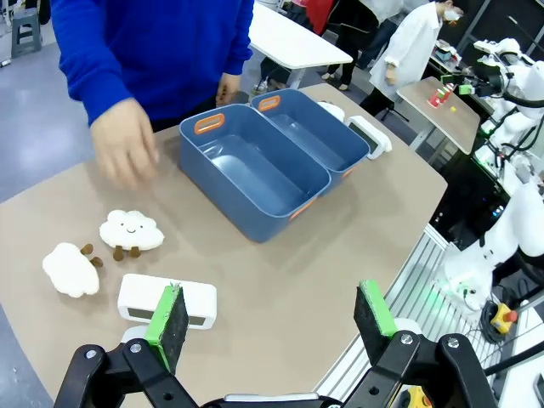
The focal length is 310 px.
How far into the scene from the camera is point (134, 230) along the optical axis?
453mm

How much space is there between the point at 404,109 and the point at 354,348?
3.461 meters

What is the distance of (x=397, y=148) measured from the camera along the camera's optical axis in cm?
98.7

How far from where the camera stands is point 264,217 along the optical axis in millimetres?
498

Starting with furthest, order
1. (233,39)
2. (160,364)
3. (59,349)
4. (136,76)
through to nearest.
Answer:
(233,39) → (136,76) → (59,349) → (160,364)

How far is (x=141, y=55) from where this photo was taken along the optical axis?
569 millimetres

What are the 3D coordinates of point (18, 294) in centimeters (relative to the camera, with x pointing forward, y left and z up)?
(34.9, 39.3, -13.3)

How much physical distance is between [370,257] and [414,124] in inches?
126.54

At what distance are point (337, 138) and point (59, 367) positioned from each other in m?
0.782

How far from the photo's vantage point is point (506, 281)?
215.2 centimetres

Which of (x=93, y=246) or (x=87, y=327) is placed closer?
(x=87, y=327)

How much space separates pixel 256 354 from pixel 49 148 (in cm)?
186.1

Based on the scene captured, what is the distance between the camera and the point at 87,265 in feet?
1.280

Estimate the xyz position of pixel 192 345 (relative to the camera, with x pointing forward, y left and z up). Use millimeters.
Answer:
(415, 117, -202)

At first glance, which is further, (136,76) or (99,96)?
(136,76)

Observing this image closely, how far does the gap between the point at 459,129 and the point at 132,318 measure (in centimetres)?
213.5

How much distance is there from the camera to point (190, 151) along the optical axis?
1.793 feet

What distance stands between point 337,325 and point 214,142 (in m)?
0.466

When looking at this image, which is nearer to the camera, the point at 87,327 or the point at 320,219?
the point at 87,327

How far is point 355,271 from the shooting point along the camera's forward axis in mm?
603

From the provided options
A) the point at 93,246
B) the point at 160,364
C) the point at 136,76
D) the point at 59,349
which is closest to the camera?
the point at 160,364

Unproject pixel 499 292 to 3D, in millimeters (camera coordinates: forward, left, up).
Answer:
(2013, -1904, -703)

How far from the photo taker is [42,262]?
366 millimetres
